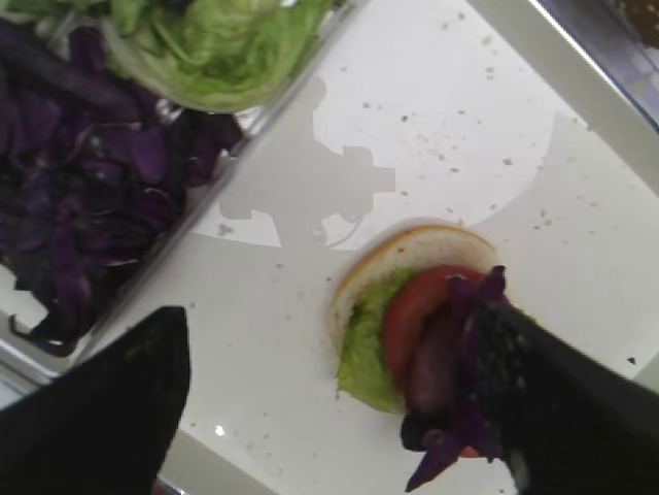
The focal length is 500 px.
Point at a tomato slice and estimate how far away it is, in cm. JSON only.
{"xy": [424, 293], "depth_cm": 20.8}
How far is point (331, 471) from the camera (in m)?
0.256
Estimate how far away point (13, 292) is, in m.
0.220
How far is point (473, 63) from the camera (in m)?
0.214
